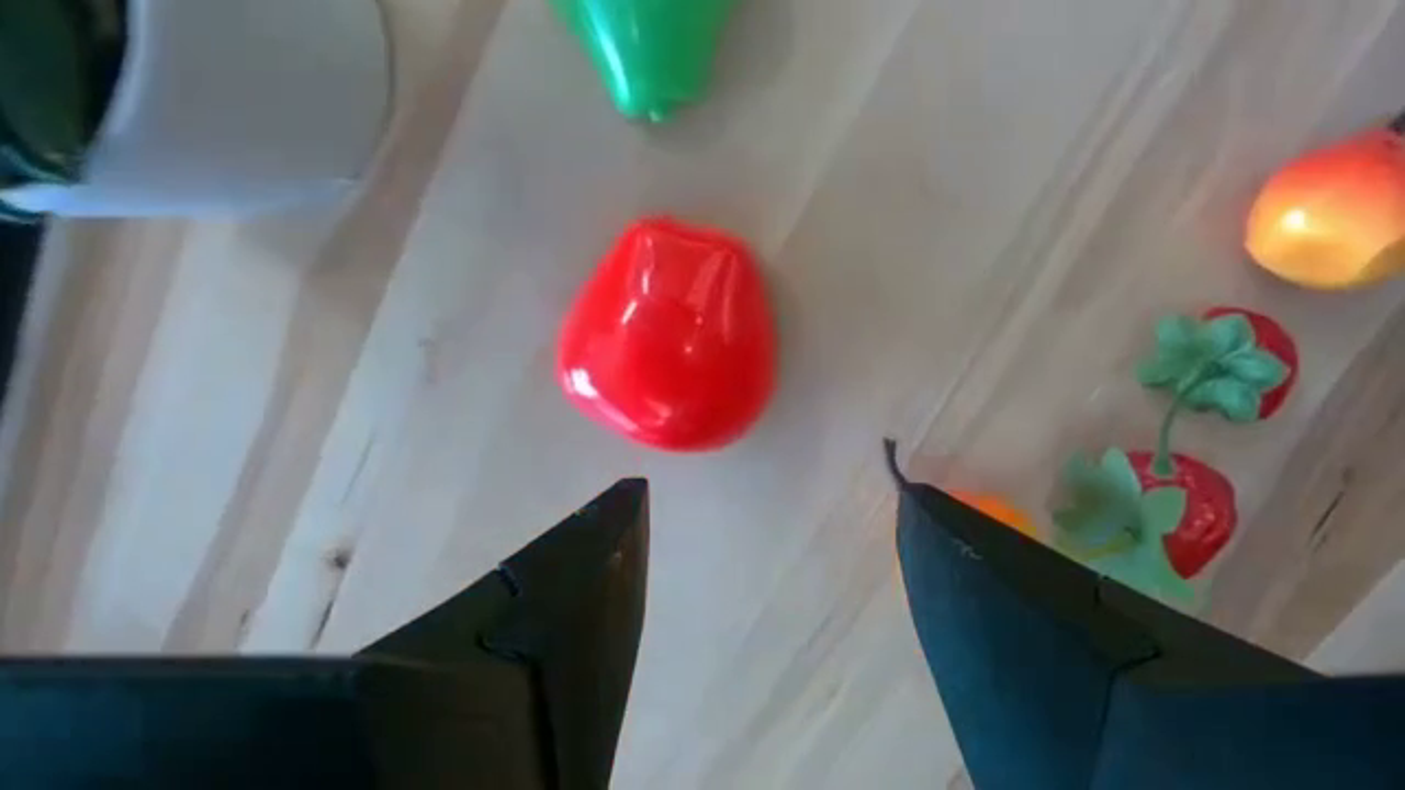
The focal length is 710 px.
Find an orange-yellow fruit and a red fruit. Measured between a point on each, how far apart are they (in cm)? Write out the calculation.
Orange-yellow fruit: pixel (1329, 209), depth ≈ 14.3 cm
Red fruit: pixel (666, 332), depth ≈ 16.2 cm
Offset across the image ≈ 13.8 cm
Depth offset = 16.2 − 14.3 = 1.9 cm
Straight-line distance = √(offset across the image² + depth offset²) = √(13.8² + 1.9²) = 13.9 cm
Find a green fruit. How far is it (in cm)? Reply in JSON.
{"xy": [644, 51], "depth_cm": 15.7}
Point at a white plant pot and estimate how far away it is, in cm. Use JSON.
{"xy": [242, 110], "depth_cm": 13.5}
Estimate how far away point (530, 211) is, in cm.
18.3
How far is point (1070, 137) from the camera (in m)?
0.165
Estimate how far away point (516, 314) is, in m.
0.190
